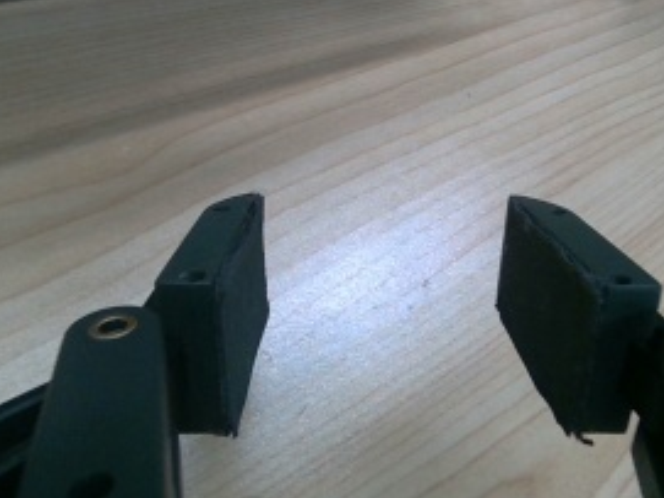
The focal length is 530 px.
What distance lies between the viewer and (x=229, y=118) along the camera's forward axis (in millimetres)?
165

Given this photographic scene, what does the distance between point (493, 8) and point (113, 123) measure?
167 mm

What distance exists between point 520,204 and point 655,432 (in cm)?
4.6

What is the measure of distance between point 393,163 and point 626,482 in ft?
0.356

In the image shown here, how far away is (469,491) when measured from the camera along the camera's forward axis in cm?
12.1

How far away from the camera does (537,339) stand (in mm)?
94

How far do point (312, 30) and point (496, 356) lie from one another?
0.431 ft

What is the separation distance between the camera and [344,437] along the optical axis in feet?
0.402

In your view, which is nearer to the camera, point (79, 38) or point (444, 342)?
point (444, 342)

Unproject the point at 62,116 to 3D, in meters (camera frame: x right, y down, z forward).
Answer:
(-0.076, -0.038, 0.152)

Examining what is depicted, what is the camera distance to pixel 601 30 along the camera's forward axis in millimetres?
238

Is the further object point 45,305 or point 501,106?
point 501,106

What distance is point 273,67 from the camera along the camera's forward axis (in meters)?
0.180

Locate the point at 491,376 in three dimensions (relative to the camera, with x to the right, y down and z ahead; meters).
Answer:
(0.042, 0.033, 0.138)

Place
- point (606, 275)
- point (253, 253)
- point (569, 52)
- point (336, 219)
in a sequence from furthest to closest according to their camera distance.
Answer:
point (569, 52)
point (336, 219)
point (253, 253)
point (606, 275)

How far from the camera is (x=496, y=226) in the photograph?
6.48 inches

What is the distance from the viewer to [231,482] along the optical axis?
0.373ft

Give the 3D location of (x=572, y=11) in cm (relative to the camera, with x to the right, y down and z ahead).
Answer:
(11.1, -11.0, 24.1)

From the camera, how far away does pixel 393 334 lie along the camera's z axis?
138 mm

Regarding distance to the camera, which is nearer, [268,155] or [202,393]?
[202,393]

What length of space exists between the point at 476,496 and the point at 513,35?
7.19 inches

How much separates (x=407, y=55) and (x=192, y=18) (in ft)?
0.257

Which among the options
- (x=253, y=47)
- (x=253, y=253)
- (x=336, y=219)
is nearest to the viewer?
(x=253, y=253)
